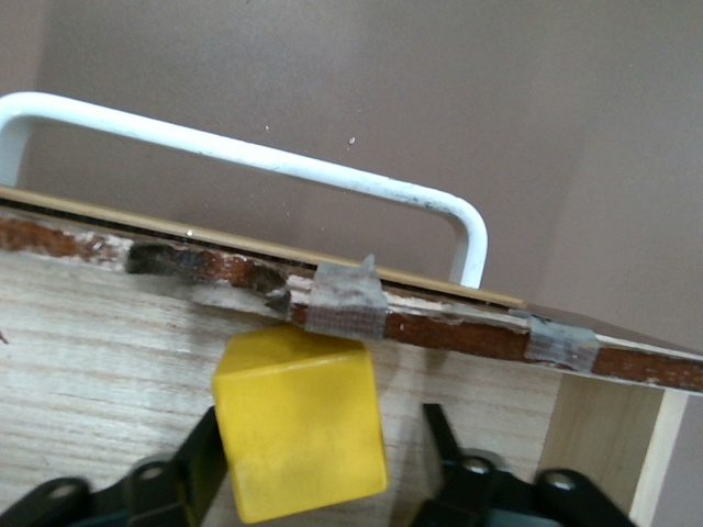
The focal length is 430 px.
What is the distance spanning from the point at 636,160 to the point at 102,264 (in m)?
0.349

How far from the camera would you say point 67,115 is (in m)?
0.127

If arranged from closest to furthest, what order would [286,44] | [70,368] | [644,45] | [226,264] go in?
1. [226,264]
2. [70,368]
3. [286,44]
4. [644,45]

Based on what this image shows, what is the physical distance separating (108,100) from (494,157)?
0.253 meters

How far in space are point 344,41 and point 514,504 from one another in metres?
0.267

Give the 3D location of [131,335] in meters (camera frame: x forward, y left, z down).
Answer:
(0.166, 0.087, 0.028)

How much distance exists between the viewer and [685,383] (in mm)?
122

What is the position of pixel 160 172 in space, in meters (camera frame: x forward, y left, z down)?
(0.270, 0.123, -0.059)

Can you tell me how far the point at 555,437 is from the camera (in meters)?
0.189

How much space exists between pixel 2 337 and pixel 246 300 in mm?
107

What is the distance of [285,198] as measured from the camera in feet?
0.925

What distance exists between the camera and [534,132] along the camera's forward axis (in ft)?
0.974

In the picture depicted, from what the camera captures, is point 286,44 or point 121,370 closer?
point 121,370

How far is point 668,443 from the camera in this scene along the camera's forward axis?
14.6 cm

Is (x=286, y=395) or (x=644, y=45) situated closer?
(x=286, y=395)

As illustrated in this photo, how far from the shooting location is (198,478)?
12.3 cm

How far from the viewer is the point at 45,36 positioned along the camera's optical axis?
0.816ft
